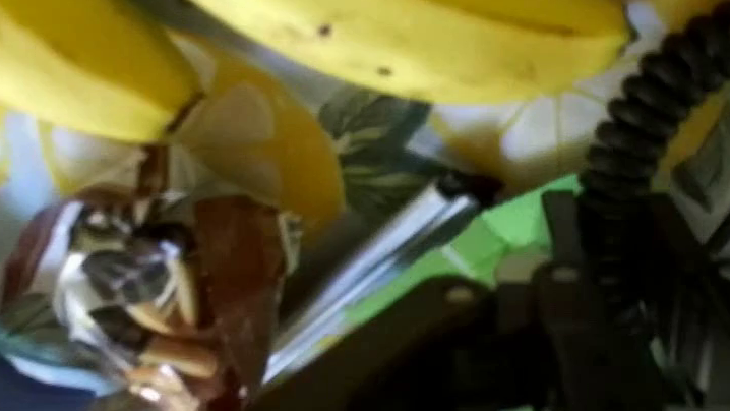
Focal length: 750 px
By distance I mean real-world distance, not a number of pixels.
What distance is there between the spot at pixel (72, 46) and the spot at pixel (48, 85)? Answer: roughly 9 mm
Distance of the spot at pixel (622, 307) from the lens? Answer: Approximately 159 mm.
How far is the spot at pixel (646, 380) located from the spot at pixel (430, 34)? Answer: Roughly 68 mm.
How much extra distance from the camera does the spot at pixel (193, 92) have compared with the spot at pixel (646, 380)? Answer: 73 mm farther.
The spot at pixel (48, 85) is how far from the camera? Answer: 151 mm, roughly.
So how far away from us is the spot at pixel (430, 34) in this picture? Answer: About 128 mm from the camera.
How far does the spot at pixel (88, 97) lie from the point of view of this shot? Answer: The depth is 153 mm.
